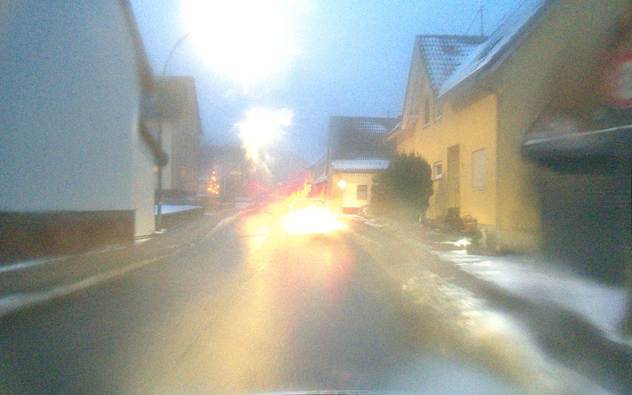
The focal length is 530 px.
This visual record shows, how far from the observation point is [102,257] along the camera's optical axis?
11.8 m

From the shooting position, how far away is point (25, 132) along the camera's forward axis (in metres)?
10.2

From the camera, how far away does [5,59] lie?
961 cm

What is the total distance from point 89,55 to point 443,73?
12564 millimetres

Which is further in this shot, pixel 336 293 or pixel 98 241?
pixel 98 241

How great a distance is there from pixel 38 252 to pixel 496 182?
38.0ft

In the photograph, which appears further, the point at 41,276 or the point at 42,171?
the point at 42,171

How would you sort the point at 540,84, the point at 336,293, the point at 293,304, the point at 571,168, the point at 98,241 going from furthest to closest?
the point at 540,84 → the point at 98,241 → the point at 571,168 → the point at 336,293 → the point at 293,304

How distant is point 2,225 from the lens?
9.66 metres

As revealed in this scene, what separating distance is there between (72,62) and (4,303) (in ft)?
20.1

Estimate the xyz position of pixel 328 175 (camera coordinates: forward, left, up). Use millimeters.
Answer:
(37392, -526, 1284)

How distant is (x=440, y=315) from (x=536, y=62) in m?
9.83

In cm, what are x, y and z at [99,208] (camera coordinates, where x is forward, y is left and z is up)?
(1264, 528, -32)

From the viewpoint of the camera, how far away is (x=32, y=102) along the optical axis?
10345 mm

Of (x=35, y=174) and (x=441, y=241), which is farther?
(x=441, y=241)

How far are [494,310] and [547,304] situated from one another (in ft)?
3.18

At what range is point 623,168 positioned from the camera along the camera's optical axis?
8.82 metres

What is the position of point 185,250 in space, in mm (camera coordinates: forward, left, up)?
(15074, 3860, -1518)

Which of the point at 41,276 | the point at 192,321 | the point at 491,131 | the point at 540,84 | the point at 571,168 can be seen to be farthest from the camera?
the point at 491,131

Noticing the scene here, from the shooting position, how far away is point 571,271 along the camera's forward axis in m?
9.98

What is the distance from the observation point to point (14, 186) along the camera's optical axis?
991cm

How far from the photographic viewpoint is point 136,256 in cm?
1244

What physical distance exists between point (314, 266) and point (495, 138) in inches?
262
